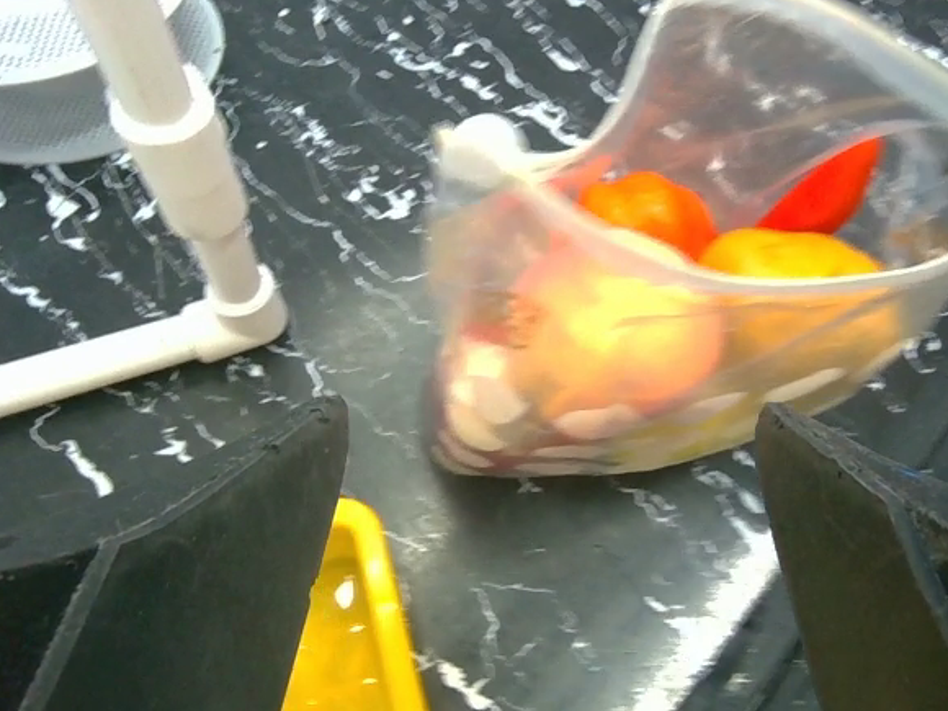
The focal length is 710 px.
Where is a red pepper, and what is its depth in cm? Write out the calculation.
Location: (814, 208)
Edge pixels: (791, 231), (881, 148)
Size in the image = sqrt((881 - 791)^2 + (231 - 148)^2) = 122 px
Physical size ≈ 4.6 cm
Depth = focal length * physical size / size in the image = 710 * 4.6 / 122 = 26.8 cm
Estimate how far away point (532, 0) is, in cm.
56.0
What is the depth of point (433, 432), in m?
0.39
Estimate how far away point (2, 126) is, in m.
0.41
